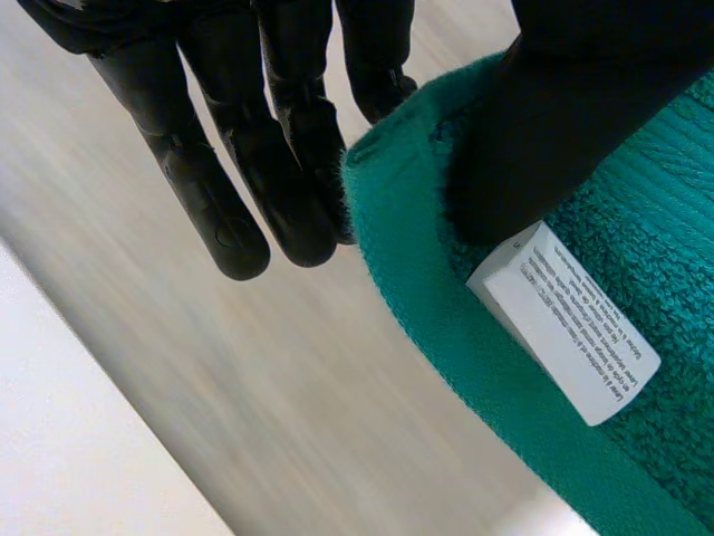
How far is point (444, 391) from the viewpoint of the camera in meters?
0.515

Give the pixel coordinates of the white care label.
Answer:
(563, 317)
